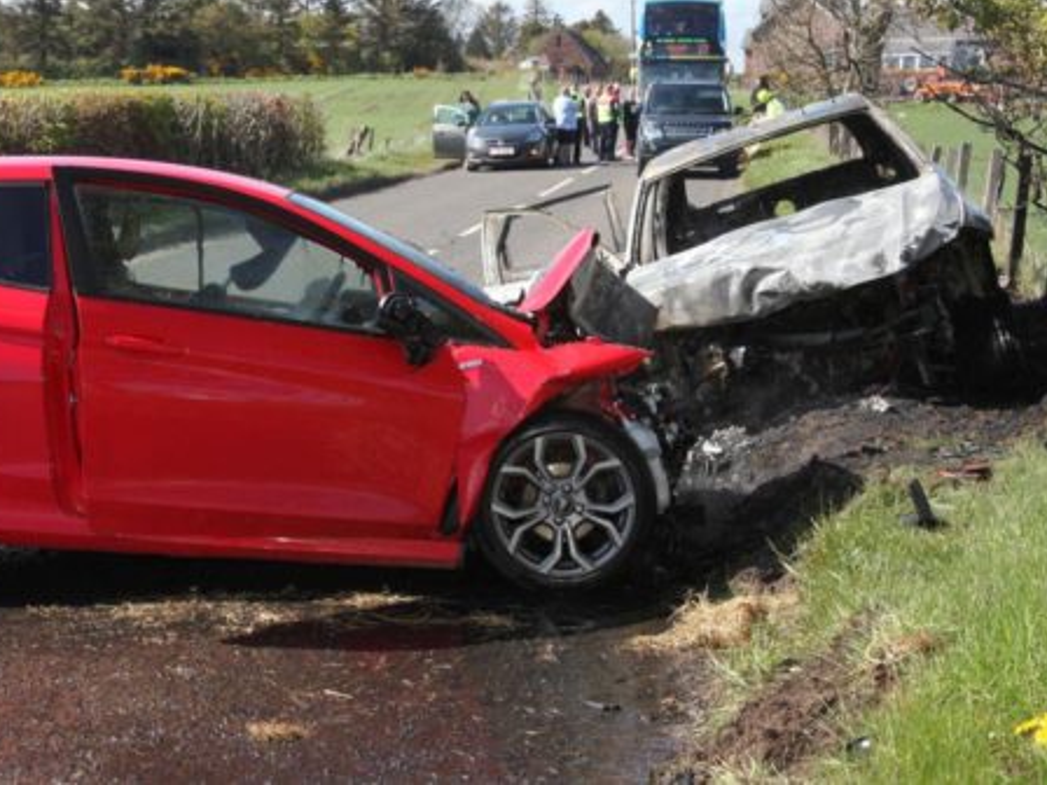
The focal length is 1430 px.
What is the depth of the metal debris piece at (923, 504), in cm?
522.3
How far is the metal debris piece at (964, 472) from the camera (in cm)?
590.2
